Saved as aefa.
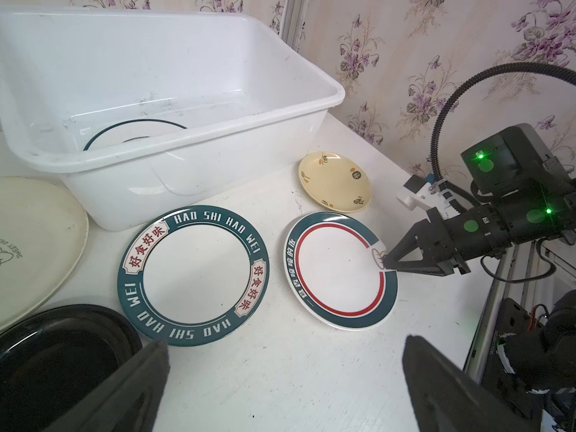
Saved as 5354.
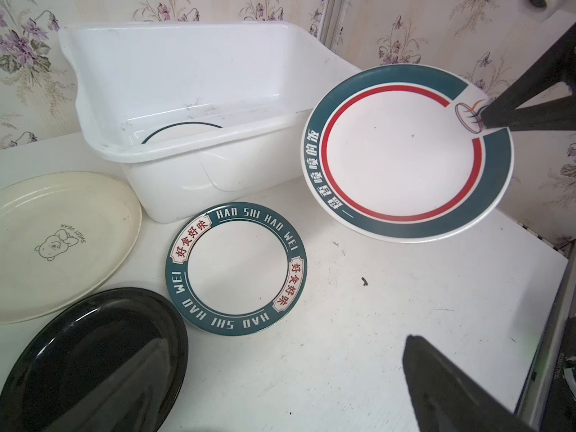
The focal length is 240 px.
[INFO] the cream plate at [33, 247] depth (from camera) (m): 0.299
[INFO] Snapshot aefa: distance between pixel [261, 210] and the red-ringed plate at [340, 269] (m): 0.156
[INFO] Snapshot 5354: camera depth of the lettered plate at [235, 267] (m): 0.326
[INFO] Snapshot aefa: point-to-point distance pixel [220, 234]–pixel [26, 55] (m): 0.360
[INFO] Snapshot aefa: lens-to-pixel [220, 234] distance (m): 0.357
